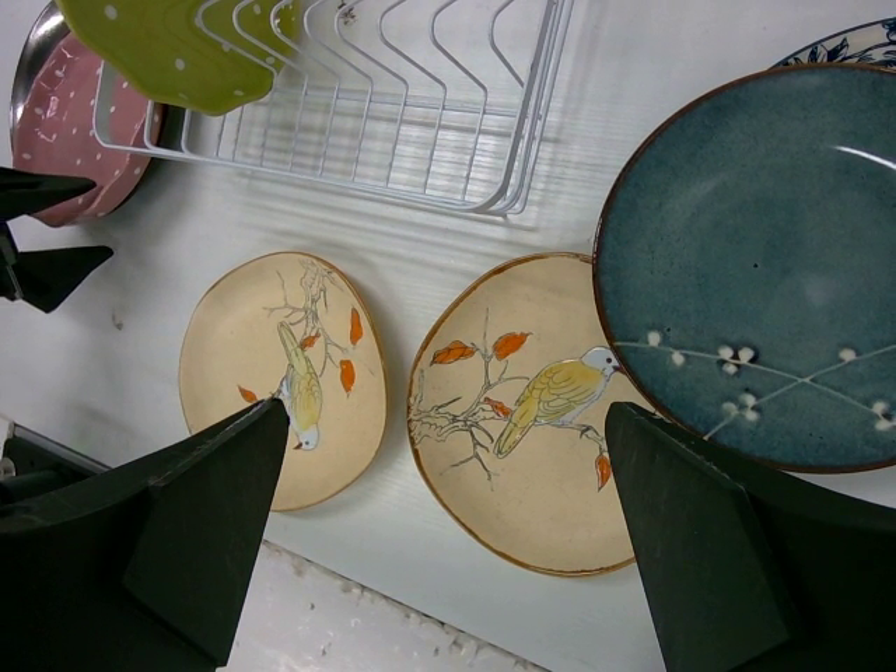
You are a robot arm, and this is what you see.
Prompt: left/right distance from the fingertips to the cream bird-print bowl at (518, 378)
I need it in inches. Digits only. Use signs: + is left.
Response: -2.0

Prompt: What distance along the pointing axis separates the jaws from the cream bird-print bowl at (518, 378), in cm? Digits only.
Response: 13.9

